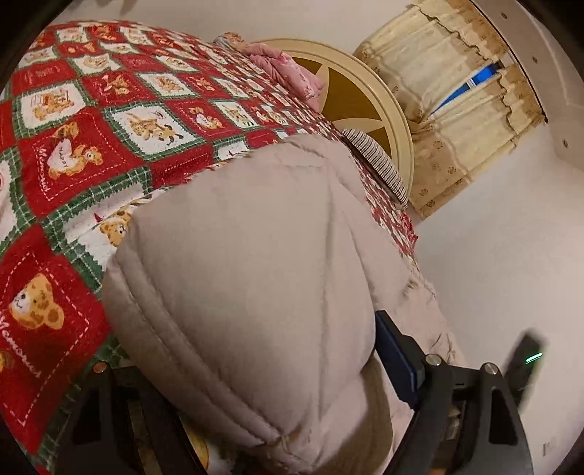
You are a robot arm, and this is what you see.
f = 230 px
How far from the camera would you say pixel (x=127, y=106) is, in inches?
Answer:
5.4in.
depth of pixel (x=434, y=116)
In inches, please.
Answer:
48.3in.
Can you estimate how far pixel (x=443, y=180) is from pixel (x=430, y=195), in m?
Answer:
0.178m.
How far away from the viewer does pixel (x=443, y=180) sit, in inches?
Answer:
58.6in.
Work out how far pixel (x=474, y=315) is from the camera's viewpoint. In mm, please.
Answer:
1163mm.
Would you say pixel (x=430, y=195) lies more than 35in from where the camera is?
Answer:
Yes.
